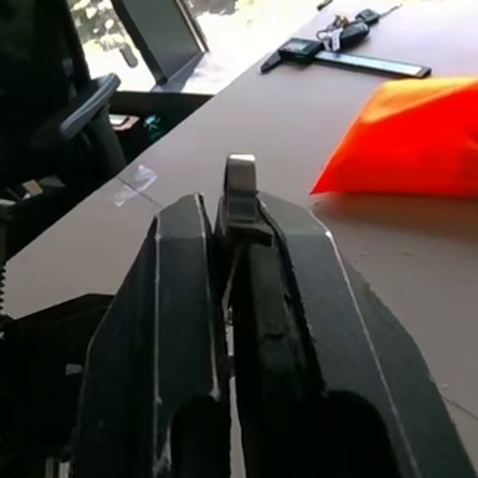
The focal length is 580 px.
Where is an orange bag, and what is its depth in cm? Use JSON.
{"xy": [453, 137], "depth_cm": 40.7}
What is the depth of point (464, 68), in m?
0.542
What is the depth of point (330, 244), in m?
0.079
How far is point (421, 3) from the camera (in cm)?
69.7
